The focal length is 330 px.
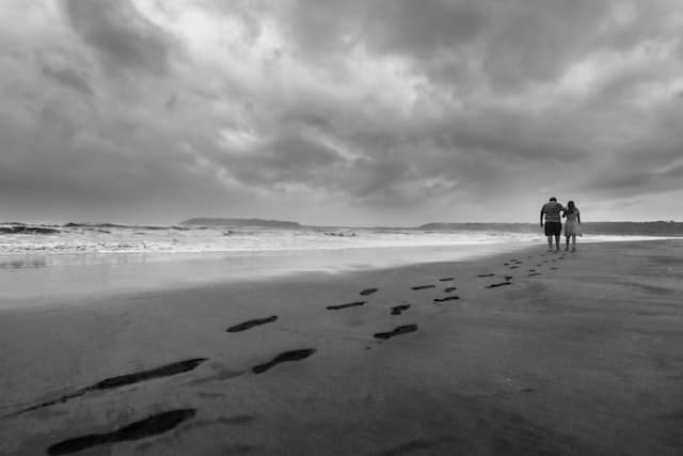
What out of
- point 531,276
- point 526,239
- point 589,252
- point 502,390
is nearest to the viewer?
point 502,390

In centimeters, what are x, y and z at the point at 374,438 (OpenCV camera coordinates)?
(10, 66, 104)

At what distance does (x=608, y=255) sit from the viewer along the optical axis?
768cm

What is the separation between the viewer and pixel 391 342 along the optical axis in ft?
6.41

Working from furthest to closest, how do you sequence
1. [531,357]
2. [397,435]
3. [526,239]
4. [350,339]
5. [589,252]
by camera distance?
[526,239]
[589,252]
[350,339]
[531,357]
[397,435]

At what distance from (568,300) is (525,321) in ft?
3.04

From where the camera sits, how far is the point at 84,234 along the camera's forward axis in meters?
13.4

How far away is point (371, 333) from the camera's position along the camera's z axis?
6.94 ft

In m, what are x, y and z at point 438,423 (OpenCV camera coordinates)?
(0.32, 0.65, 1.11)

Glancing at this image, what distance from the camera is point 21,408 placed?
124 centimetres

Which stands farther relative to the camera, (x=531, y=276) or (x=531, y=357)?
(x=531, y=276)

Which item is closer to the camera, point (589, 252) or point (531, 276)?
point (531, 276)

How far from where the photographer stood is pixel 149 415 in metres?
1.20

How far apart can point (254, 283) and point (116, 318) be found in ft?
5.41

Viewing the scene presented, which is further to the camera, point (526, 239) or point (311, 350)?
point (526, 239)

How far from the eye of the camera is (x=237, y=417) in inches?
46.8

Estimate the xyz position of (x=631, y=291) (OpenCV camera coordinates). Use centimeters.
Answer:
(278, 60, 319)

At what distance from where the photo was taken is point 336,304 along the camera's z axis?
2.95 meters

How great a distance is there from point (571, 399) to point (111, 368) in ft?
6.58

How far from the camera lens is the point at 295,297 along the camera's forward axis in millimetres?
3254

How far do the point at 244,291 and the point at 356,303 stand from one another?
130cm

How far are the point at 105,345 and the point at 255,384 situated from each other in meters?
1.12

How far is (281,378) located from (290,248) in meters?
10.2
